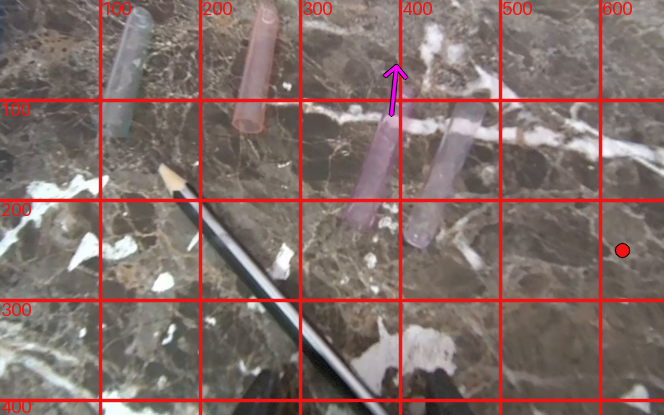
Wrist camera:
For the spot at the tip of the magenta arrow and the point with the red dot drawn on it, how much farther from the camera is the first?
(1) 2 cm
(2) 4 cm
1
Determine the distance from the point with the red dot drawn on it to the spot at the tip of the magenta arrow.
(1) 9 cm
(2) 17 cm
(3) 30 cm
1
